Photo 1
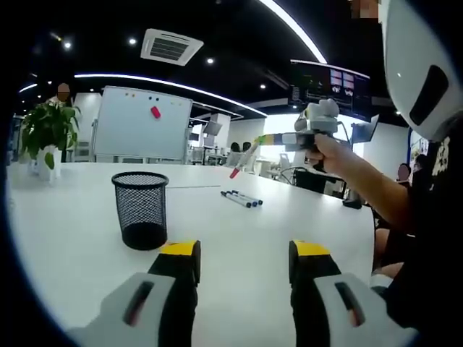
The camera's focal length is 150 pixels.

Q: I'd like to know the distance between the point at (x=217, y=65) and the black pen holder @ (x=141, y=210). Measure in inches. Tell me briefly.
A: That's roughly 144.9 in.
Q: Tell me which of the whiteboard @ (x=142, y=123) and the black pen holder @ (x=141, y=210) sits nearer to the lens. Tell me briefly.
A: The black pen holder is closer.
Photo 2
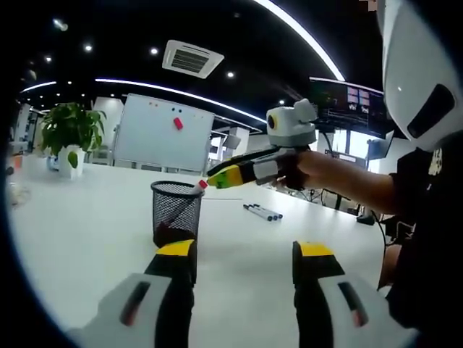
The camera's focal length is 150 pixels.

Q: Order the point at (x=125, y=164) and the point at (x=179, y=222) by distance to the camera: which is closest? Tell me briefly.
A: Pretty sure it's the point at (x=179, y=222).
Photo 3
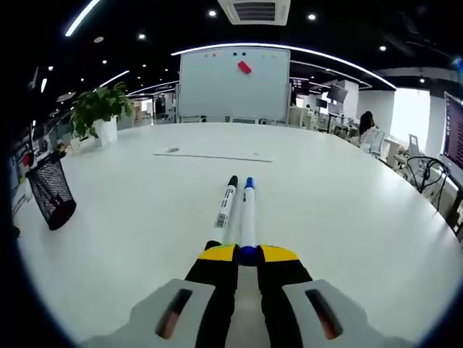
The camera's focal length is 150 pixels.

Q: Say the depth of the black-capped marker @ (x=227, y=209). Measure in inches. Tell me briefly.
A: Around 6.2 in.
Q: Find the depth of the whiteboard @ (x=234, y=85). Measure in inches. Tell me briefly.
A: Maybe 40.4 in.
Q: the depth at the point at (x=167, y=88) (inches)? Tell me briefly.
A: 160.3 in or so.
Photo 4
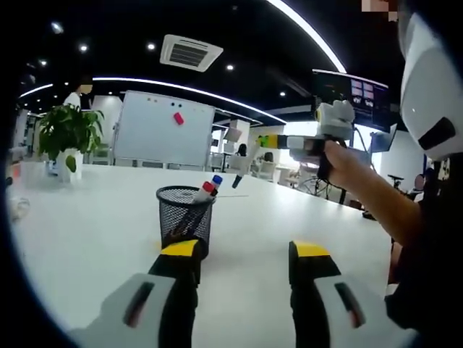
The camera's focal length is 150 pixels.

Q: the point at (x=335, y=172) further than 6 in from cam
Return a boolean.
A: True
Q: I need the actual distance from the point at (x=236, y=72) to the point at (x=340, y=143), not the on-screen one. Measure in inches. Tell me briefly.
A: They're about 139.5 in apart.
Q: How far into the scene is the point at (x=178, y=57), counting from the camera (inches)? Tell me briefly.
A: The camera is 74.5 in from the point at (x=178, y=57).
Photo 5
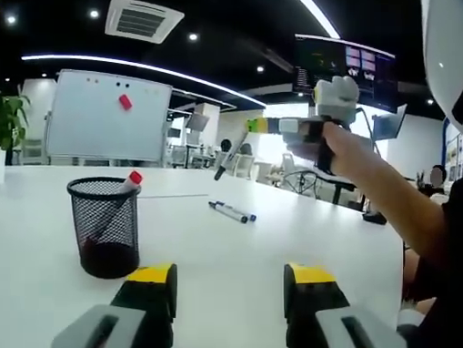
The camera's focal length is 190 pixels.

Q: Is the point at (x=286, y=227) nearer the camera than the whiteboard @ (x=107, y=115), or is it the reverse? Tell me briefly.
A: The point at (x=286, y=227) is in front.
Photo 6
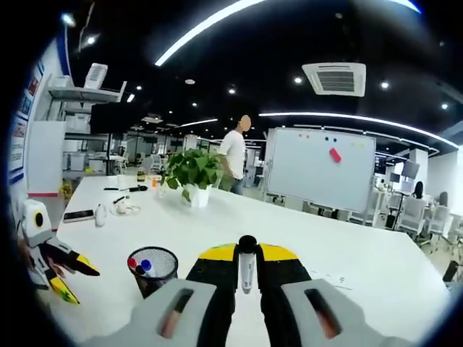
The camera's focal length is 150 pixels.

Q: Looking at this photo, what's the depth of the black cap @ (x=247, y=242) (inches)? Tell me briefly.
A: It's 4.5 in away.
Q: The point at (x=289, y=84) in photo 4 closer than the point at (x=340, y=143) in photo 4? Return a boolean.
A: False
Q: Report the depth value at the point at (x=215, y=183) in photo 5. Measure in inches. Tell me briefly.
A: Somewhere near 34.3 in.
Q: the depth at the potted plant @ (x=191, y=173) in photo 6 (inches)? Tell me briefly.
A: 26.2 in from the camera.
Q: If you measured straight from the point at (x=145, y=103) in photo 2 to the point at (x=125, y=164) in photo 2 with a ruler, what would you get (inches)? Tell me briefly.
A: It comes to 33.6 in.
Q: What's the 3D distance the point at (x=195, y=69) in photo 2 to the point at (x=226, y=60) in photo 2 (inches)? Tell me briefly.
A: approx 24.6 in
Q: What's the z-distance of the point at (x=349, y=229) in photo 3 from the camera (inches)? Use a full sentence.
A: The camera is 5.6 in from the point at (x=349, y=229) in photo 3.
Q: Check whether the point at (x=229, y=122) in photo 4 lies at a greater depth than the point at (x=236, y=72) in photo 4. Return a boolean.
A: True
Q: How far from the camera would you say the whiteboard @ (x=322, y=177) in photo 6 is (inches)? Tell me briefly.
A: 43.2 in from the camera.
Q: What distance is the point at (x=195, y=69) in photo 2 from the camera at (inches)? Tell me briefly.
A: Looks like 87.8 in.
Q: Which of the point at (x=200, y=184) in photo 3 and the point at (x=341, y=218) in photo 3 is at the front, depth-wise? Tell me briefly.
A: Should be the point at (x=341, y=218) in photo 3.
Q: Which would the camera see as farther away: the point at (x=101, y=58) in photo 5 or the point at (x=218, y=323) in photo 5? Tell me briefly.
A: Farther: the point at (x=101, y=58) in photo 5
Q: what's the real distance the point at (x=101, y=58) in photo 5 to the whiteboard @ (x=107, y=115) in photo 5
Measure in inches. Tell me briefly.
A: It's about 119.4 in.
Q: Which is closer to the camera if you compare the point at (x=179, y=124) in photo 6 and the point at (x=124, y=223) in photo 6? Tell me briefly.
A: That would be the point at (x=124, y=223) in photo 6.
